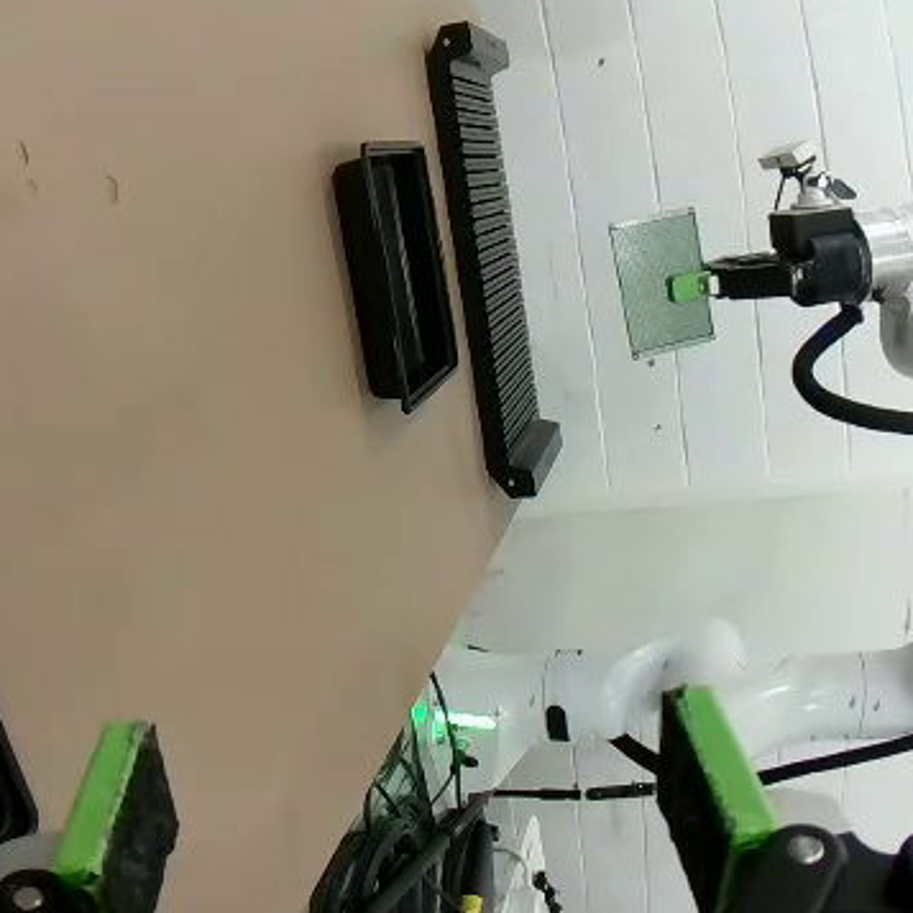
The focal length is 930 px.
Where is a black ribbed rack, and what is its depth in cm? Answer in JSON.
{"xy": [469, 54], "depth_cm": 84.8}
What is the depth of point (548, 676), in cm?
110.2
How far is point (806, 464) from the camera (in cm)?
204.5
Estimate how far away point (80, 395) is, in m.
0.353
